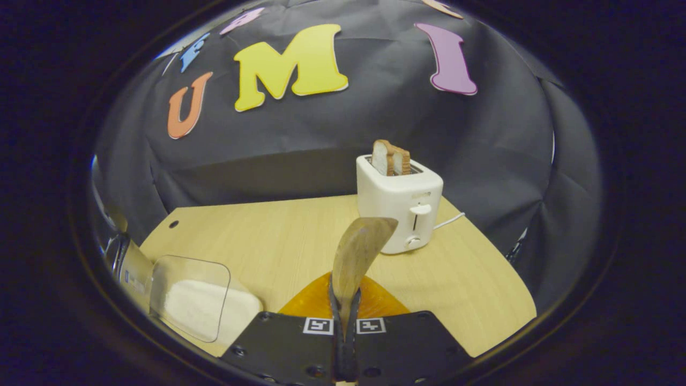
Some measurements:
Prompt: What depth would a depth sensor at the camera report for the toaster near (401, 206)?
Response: Looks like 26.7 cm.

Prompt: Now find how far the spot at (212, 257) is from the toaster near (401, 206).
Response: Roughly 43.4 cm.

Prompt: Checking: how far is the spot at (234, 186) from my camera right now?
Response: The depth is 55.2 cm.

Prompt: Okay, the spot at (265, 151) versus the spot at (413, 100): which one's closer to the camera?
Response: The spot at (413, 100) sits closer.

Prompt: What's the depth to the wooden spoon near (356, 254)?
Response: Somewhere near 10.0 cm.

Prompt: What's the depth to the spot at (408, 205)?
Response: 26.5 cm from the camera.

